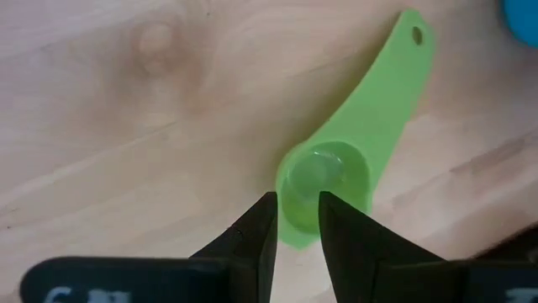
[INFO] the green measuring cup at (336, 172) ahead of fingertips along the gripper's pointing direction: 4 centimetres.
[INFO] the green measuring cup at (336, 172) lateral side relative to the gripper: Right.
